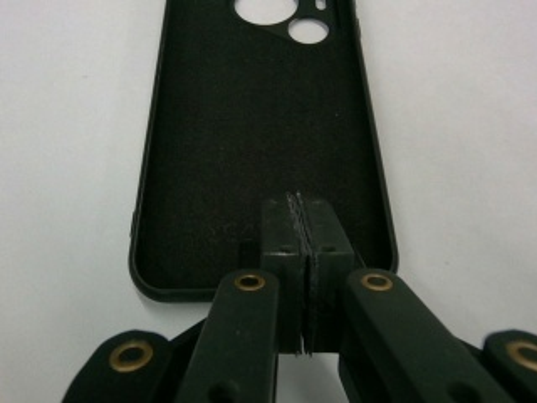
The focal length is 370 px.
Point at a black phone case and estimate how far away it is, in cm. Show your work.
Location: (262, 128)
Edge pixels: (144, 157), (371, 120)
Span in the image = sqrt((371 - 144)^2 + (157 - 120)^2) = 230 px
Real span: about 8.2 cm
Distance from the camera = focal length * real span / span in the image = 370 * 8.2 / 230 = 13.2 cm
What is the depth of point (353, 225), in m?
0.12
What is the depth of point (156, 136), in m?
0.13
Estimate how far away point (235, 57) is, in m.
0.15
